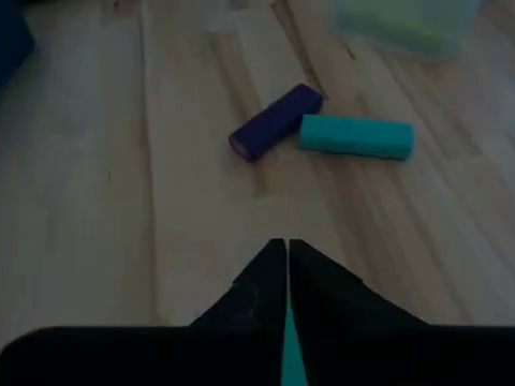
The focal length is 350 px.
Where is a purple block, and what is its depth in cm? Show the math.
Position in the image: (276, 121)
Opposite edges: (266, 107), (288, 137)
Apparent size = √((288 − 266)² + (137 − 107)²) = 37 px
True size ≈ 2.7 cm
Depth = focal length × true size ÷ apparent size = 350 × 2.7 ÷ 37 = 25.5 cm
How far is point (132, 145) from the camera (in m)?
0.270
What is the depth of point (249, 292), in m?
0.070
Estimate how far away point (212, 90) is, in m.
0.296
